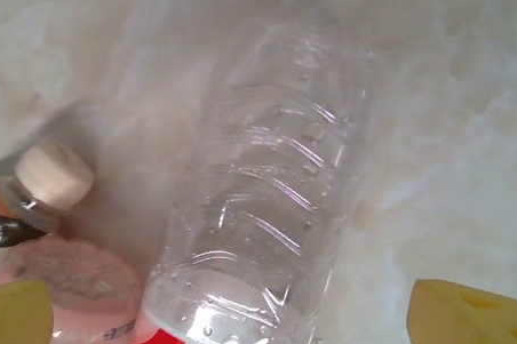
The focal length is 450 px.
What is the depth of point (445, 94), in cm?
18.1
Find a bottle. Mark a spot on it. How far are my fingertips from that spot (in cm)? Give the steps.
Where the fingertips would meet: pixel (230, 301), depth ≈ 9.3 cm
Bottle: pixel (246, 293), depth ≈ 15.0 cm
Ahead = object depth - fingertip depth = 15.0 - 9.3 = 5.7 cm
Right of the fingertips ≈ 0.6 cm
Down from the fingertips ≈ 1.8 cm
Distance = sqrt(ahead^2 + right^2 + down^2) = sqrt(5.7^2 + 0.6^2 + 1.8^2) = 6.0 cm
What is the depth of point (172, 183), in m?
0.210
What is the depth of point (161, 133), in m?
0.211
